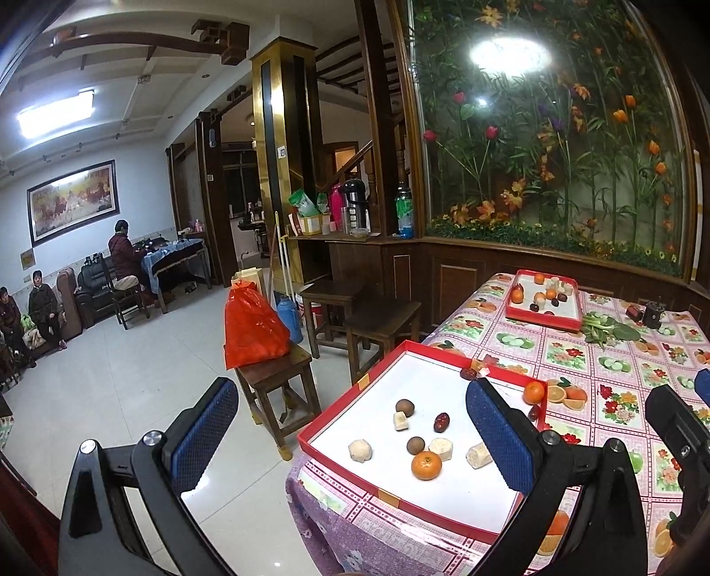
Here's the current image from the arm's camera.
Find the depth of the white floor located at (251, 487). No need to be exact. Roughly 0.9 m.
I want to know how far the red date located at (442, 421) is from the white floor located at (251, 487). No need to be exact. Roughly 1.0 m.
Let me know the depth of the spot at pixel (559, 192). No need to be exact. Roughly 1.1 m.
